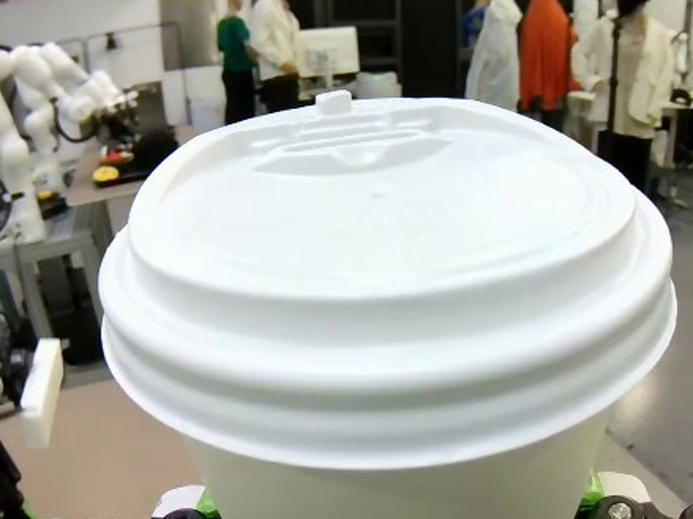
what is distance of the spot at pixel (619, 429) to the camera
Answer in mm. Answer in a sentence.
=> The distance between the lens and the spot at pixel (619, 429) is 1930 mm.
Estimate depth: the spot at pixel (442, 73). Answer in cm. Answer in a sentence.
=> From where the picture was taken, the spot at pixel (442, 73) is about 689.3 cm away.
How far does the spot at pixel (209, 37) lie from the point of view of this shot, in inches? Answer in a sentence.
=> From where the picture was taken, the spot at pixel (209, 37) is about 231.3 in away.
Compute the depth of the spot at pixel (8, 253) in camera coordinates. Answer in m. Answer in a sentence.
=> The range from the camera to the spot at pixel (8, 253) is 1.896 m.
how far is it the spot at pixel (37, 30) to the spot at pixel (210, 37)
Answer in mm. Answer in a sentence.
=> The distance from the spot at pixel (37, 30) to the spot at pixel (210, 37) is 1929 mm.
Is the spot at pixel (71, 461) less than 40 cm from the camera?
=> no
